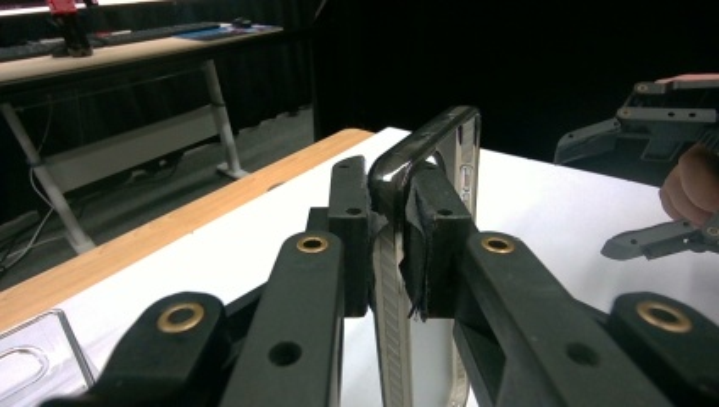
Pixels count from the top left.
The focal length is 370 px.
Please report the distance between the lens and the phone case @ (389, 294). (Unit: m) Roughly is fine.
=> 0.09 m.
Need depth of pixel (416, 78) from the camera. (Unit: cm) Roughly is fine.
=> 138 cm.
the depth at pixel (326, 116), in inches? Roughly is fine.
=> 63 in.
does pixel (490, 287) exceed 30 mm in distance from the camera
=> Yes.
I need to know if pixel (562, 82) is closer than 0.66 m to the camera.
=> No.
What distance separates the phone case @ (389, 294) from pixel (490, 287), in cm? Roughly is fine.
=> 4 cm.
